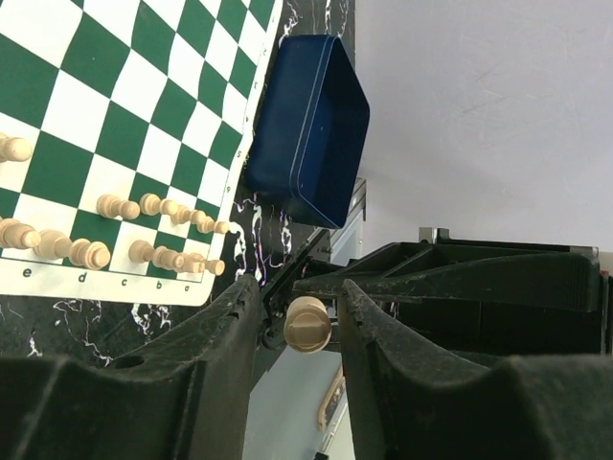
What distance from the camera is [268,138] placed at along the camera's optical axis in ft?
1.410

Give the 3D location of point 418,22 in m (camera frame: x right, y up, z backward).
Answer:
(0.170, 0.317, -0.633)

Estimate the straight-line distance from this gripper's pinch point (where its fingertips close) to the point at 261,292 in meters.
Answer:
0.373

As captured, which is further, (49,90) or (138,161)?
(138,161)

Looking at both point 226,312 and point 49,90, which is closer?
point 226,312

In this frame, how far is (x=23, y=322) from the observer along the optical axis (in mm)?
239

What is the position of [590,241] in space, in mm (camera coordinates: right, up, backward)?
(469, -18, -681)

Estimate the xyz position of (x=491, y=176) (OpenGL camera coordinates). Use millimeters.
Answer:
(313, 90, -700)

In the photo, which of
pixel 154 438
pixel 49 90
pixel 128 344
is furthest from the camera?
pixel 128 344

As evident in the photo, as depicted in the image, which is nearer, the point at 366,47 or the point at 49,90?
the point at 49,90

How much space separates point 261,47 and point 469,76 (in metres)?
0.376

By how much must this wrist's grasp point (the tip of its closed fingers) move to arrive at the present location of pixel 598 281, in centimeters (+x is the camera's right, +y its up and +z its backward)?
(12.0, -0.1, -1.4)

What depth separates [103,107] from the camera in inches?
10.40

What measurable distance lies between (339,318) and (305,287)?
0.164ft

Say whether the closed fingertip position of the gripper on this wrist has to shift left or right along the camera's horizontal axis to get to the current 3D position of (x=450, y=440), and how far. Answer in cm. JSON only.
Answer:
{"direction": "right", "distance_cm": 2.0}

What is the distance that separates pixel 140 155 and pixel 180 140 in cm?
4.5

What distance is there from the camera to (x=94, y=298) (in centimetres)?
28.1

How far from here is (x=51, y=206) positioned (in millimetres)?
242

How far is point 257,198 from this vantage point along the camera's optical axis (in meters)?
0.461

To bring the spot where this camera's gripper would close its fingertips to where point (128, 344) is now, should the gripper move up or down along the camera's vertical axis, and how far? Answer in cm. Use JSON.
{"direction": "down", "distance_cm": 7.0}

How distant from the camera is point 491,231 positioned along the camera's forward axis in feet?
2.459

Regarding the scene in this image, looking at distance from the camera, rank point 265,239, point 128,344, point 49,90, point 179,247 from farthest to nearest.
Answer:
point 265,239 > point 179,247 > point 128,344 > point 49,90

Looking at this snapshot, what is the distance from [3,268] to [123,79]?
0.138m

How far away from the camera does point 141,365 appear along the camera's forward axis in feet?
0.225

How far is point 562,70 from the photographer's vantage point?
587mm

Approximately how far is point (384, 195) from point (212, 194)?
1.600ft

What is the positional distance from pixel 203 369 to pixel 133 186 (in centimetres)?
25.7
